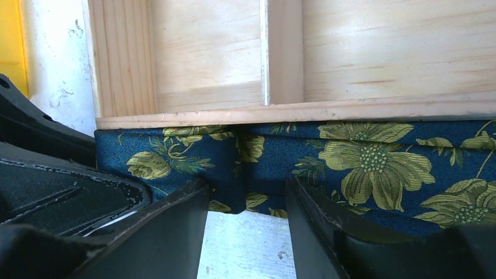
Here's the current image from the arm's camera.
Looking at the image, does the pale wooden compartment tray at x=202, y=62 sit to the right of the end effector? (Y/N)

N

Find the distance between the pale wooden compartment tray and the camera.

approx. 17.3 cm

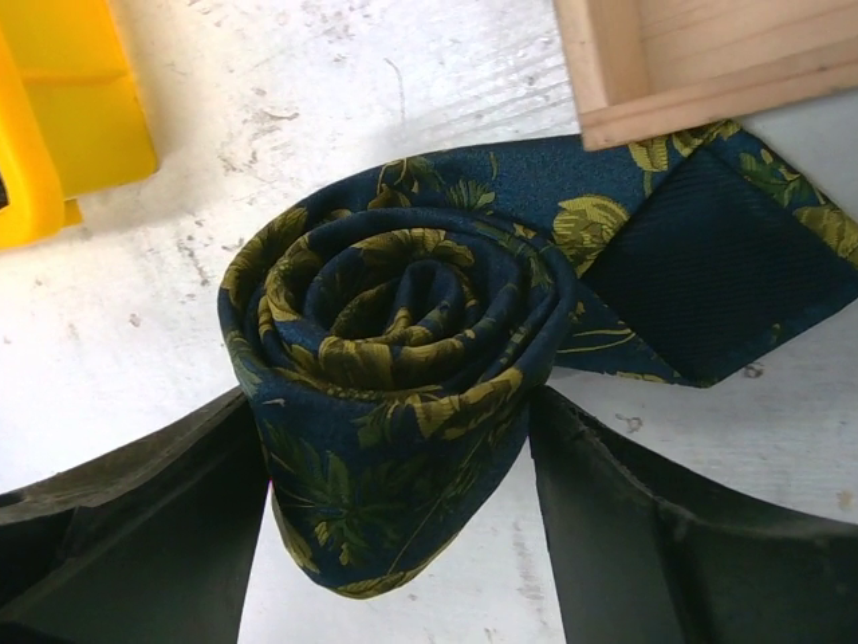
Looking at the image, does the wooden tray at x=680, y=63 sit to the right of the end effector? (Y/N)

Y

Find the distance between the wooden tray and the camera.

approx. 13.3 cm

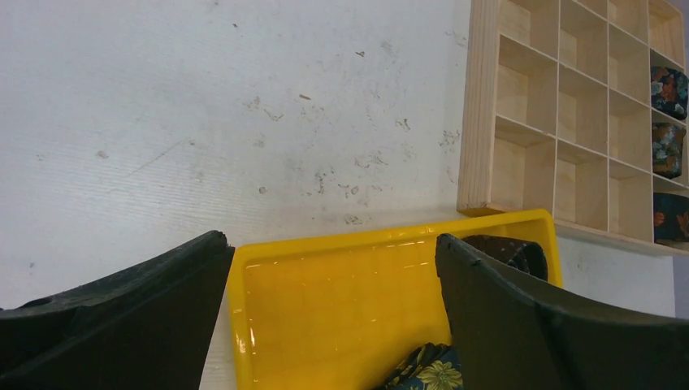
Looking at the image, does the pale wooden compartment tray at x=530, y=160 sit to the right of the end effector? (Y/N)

Y

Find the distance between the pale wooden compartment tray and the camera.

approx. 48.2 cm

